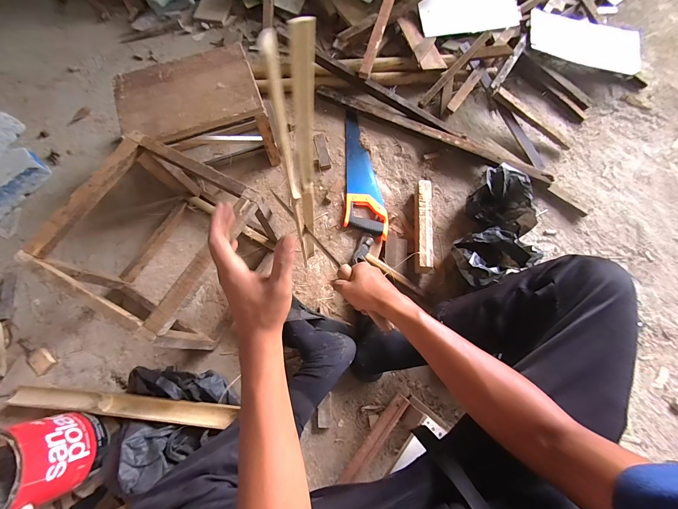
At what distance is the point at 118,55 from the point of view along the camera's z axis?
1.039 meters

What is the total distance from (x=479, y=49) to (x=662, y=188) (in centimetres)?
68.3

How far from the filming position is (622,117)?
96.0 centimetres

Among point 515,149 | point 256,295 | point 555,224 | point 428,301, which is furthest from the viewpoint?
point 515,149

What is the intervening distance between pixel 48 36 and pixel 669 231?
215.8 centimetres

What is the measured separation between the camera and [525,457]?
13.08 inches

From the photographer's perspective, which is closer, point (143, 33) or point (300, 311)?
point (300, 311)

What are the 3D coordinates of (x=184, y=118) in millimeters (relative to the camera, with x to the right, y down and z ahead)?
(-355, -313, 674)

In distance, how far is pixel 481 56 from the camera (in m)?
0.890

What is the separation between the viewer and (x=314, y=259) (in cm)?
78.1

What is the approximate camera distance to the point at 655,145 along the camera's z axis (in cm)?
92.0

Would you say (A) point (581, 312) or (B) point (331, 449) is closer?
(A) point (581, 312)

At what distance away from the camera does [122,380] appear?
0.700 m

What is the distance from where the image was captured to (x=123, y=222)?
86.7 cm

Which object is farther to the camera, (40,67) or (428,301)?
(40,67)

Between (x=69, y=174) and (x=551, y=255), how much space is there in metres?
1.437

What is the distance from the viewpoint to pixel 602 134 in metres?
0.939

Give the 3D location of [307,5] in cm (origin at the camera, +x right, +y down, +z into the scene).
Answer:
(-10.9, -87.5, 102.9)

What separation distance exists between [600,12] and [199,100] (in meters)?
1.386

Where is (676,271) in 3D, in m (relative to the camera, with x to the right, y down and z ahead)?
(0.924, 0.045, 0.801)

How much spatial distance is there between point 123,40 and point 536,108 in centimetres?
147.4

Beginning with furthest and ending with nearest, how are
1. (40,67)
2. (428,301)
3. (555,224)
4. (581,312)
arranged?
(40,67), (555,224), (428,301), (581,312)

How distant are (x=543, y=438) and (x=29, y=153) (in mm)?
1314
